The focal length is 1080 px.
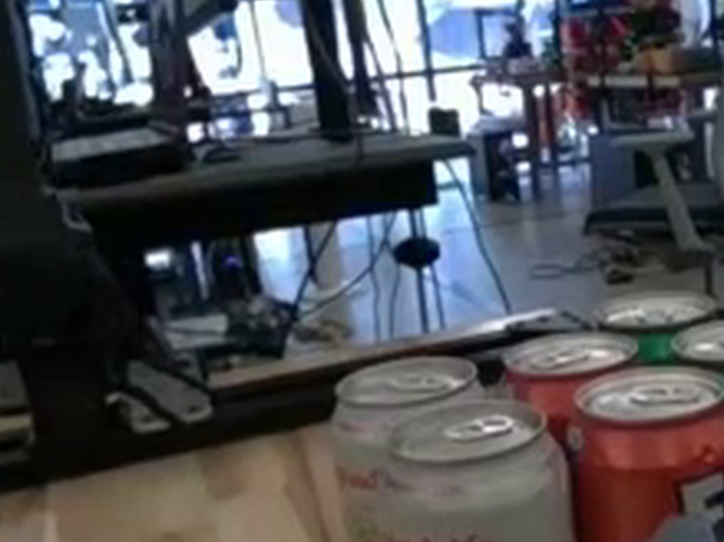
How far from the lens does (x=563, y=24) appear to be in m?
4.651

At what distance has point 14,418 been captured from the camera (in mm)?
835

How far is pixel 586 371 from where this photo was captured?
0.400 meters

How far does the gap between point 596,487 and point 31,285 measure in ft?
1.483

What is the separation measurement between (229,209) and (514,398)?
0.769 m

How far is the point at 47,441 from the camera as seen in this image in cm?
75.4

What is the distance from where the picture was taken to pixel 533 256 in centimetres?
398.4

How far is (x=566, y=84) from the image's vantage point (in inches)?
181.03

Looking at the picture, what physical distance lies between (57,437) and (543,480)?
487 millimetres

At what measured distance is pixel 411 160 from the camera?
3.825 feet

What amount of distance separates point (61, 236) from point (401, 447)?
0.401 metres

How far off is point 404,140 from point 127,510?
651 millimetres

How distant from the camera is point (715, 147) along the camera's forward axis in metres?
3.430

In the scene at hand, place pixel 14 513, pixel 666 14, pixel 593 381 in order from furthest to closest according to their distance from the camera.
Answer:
pixel 666 14
pixel 14 513
pixel 593 381

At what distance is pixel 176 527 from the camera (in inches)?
25.16

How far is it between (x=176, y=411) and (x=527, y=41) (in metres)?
4.198

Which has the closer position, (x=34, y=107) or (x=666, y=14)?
(x=34, y=107)

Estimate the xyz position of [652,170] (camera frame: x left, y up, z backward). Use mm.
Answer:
(-1039, 366, -3779)

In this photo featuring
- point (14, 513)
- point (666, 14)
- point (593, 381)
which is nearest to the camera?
point (593, 381)

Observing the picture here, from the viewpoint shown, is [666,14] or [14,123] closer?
[14,123]

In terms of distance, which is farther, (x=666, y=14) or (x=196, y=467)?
(x=666, y=14)

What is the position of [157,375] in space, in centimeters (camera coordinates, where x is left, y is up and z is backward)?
(14.2, -7.7, -81.7)

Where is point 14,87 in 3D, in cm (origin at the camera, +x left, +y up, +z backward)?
(20.1, 10.7, -71.3)
